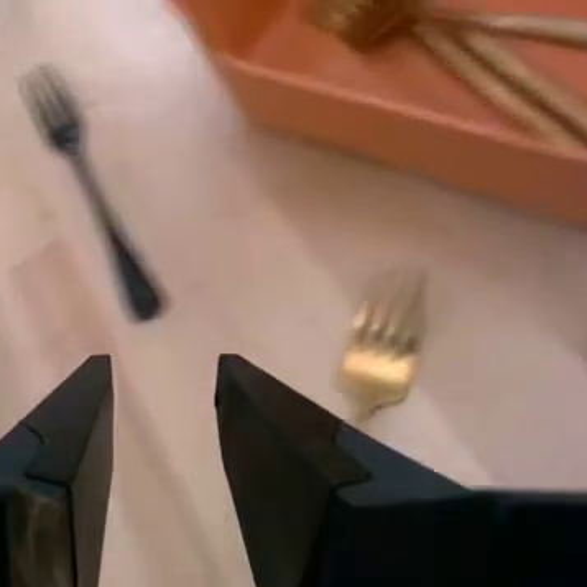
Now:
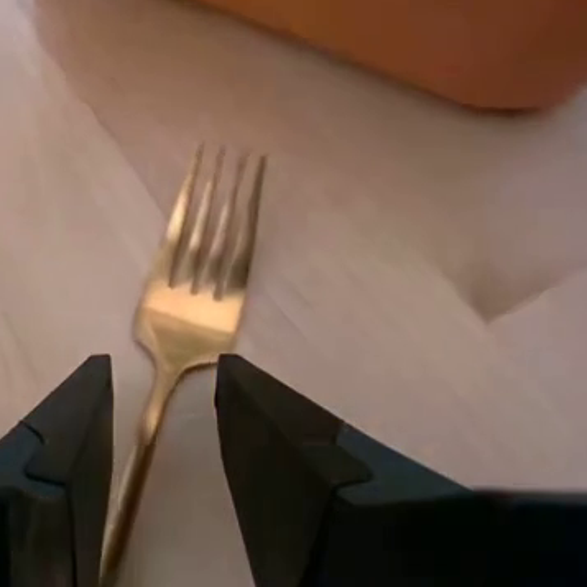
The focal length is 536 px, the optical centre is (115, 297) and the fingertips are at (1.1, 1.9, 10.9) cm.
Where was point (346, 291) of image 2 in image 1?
[491, 356]
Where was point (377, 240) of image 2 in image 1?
[514, 320]
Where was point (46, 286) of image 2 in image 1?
[275, 353]
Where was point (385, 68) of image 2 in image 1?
[512, 203]
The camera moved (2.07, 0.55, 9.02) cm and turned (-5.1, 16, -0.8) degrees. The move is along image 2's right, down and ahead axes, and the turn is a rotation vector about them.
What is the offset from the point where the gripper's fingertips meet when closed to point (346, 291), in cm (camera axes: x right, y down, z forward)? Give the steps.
In image 1: (491, 356)
Lens distortion: too large to triangulate
Estimated depth ≈ 12.5 cm
Right of the camera = (x − centre x) × depth / focal length = (346 − 115) × 12.5 / 536 = 5.4 cm
Down from the camera = (y − centre y) × depth / focal length = (291 − 297) × 12.5 / 536 = -0.1 cm
From the fingertips = (right, down, depth) − fingertips = (5.4, -0.1, 12.5) − (1.1, 1.9, 10.9) = (4.3, -2.0, 1.6) cm
Between the fingers? no
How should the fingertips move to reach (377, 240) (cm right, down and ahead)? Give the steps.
In image 1: (514, 320)
Lens distortion: too large to triangulate
Estimated depth ≈ 12.7 cm
Right of the camera = (x − centre x) × depth / focal length = (377 − 115) × 12.7 / 536 = 6.2 cm
Down from the camera = (y − centre y) × depth / focal length = (240 − 297) × 12.7 / 536 = -1.4 cm
From the fingertips = (right, down, depth) − fingertips = (6.2, -1.4, 12.7) − (1.1, 1.9, 10.9) = (5.1, -3.3, 1.8) cm
Between the fingers? no
